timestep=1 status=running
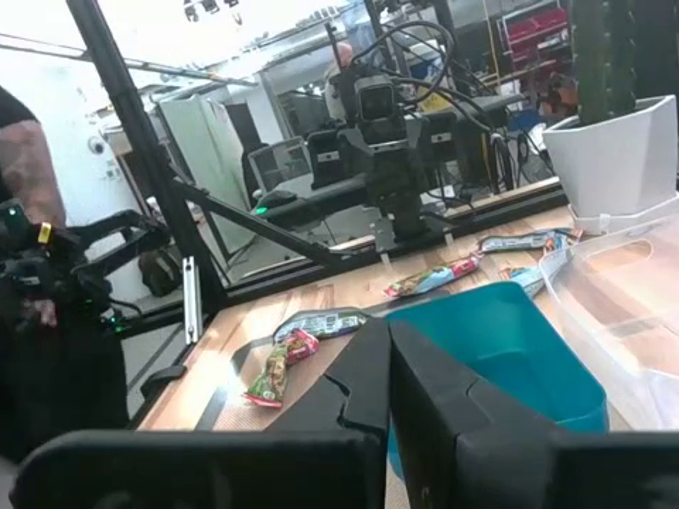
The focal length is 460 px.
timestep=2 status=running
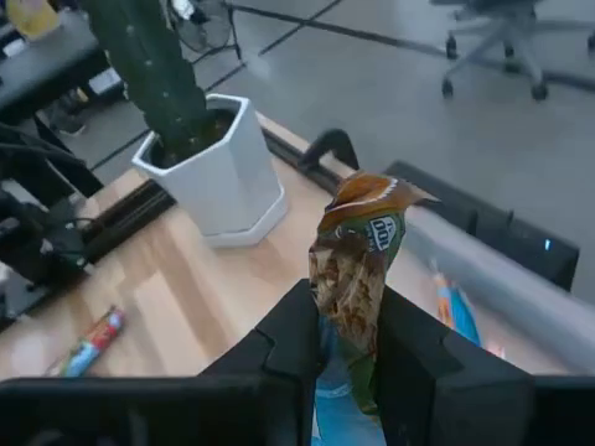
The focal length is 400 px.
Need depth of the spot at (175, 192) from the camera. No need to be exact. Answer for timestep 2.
0.43 m
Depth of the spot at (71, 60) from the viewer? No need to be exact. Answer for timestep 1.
3.75 m
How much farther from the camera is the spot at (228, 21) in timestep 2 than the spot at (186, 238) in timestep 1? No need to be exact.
2.53 m
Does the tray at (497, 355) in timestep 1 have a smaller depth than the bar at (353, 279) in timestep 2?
nope
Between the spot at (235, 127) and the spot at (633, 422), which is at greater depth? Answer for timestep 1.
the spot at (235, 127)
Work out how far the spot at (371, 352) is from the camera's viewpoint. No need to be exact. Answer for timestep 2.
0.09 m
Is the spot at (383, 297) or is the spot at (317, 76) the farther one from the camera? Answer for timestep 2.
the spot at (317, 76)
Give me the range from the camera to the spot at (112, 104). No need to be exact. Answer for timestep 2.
3.37 m
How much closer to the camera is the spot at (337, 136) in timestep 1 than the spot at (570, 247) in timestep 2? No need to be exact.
0.15 m
